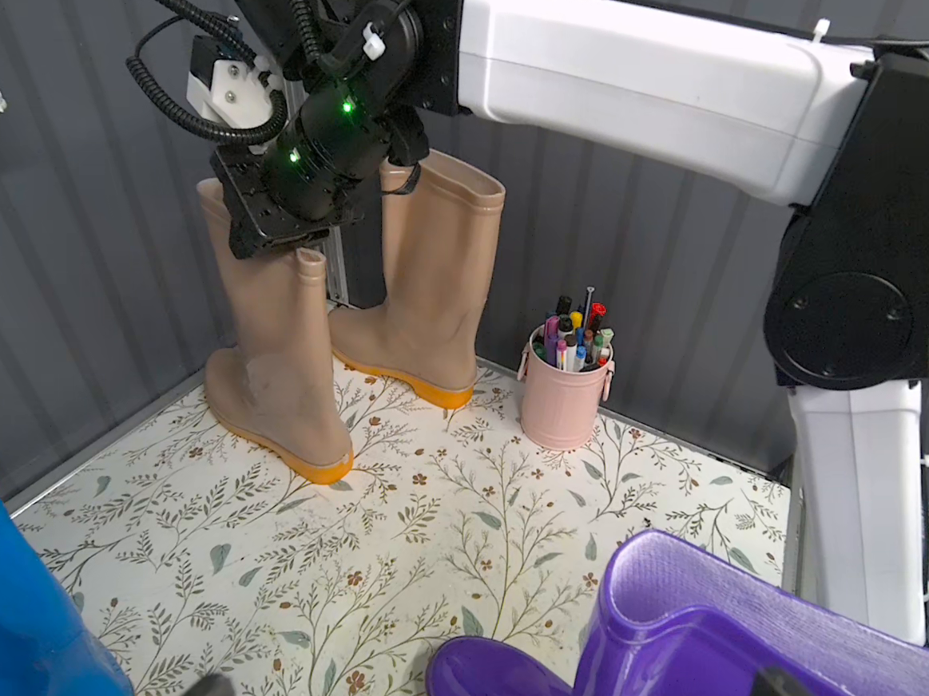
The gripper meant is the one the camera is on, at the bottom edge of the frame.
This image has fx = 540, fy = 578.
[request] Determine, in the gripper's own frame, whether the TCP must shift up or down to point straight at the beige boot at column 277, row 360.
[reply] down
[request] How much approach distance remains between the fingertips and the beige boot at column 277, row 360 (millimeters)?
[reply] 383 mm
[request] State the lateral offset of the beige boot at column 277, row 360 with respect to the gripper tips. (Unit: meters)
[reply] left 0.190 m
